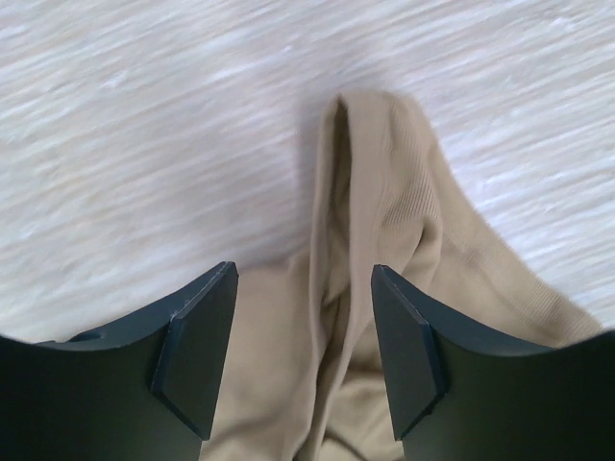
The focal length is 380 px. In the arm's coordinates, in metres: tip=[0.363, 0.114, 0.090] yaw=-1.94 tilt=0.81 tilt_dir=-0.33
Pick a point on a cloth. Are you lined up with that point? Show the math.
Cloth: at (304, 394)
Going straight down, the gripper lands at: (308, 254)
Error right in the picture ≈ -0.001 m
Error up in the picture ≈ -0.080 m
Picture right, in the arm's axes = (cos(yaw), sin(yaw)) = (cos(-1.94), sin(-1.94)) = (-0.361, -0.933)
Picture up, in the arm's axes = (-sin(yaw), cos(yaw)) = (0.933, -0.361)
Move = error right × picture right + error up × picture up = -0.001 × (-0.361, -0.933) + (-0.080) × (0.933, -0.361) = (-0.074, 0.030) m
Target = tip + move = (0.363, 0.114) + (-0.074, 0.030) = (0.289, 0.144) m
Distance to move = √((-0.074)² + 0.030²) = 0.080 m
Lined up (within 0.02 m)? 0.080 ≥ 0.02, so no
